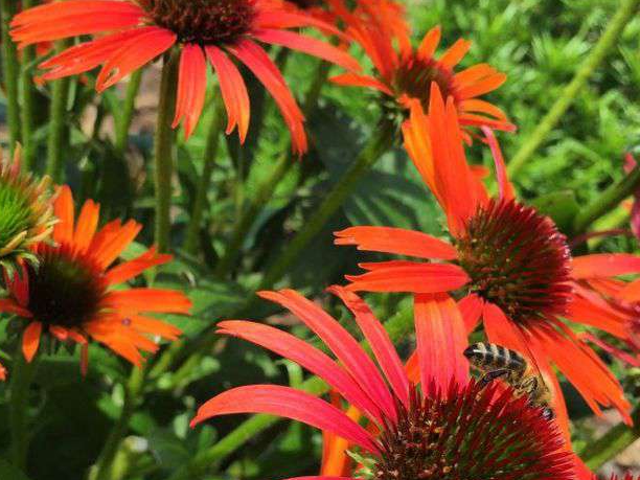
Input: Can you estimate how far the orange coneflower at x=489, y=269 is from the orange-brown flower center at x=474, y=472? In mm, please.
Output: approximately 58 millimetres
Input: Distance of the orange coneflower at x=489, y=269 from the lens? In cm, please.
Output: approximately 27.9 centimetres
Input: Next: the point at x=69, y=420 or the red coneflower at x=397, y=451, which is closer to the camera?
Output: the red coneflower at x=397, y=451
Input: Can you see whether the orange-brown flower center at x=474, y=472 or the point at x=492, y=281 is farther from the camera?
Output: the point at x=492, y=281
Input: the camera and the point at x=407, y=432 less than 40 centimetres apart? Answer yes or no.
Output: yes
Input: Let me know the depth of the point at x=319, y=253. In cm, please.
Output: approximately 38.9 centimetres
